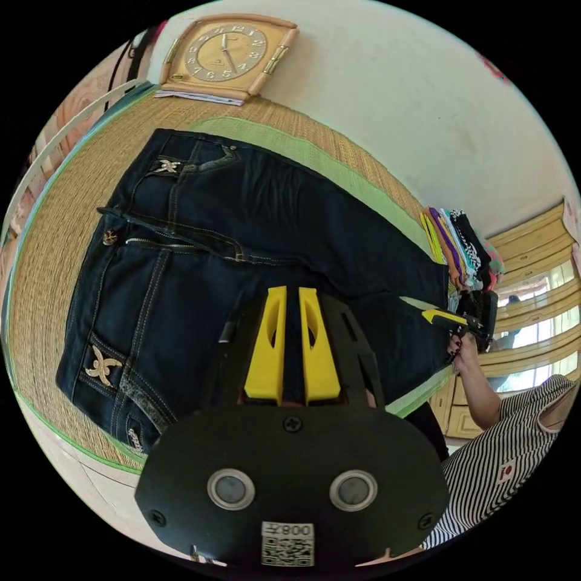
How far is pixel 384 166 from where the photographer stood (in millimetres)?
709

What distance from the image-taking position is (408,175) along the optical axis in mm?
771
